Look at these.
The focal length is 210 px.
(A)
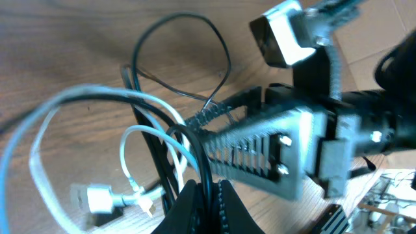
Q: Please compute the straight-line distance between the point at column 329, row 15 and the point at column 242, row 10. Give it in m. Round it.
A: Roughly 0.47 m in a straight line.
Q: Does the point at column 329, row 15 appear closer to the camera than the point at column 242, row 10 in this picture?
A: yes
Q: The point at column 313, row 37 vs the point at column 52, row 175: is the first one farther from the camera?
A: no
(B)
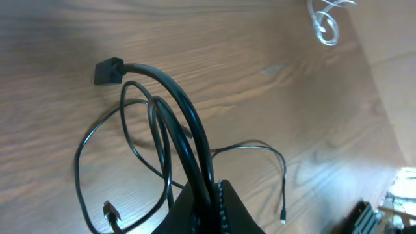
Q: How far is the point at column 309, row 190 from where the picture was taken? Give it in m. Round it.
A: Somewhere near 0.48 m.
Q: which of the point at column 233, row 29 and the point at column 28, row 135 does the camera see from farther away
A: It's the point at column 233, row 29.
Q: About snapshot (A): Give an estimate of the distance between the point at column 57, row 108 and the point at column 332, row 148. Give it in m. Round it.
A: Best guess: 0.36 m.
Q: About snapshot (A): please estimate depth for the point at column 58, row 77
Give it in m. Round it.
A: The point at column 58, row 77 sits about 0.32 m away.
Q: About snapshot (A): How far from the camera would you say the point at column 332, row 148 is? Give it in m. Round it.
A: 0.13 m, roughly.
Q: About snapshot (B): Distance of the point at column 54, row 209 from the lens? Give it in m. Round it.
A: 0.25 m or so.
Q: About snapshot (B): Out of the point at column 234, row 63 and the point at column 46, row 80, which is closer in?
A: The point at column 46, row 80, I think.
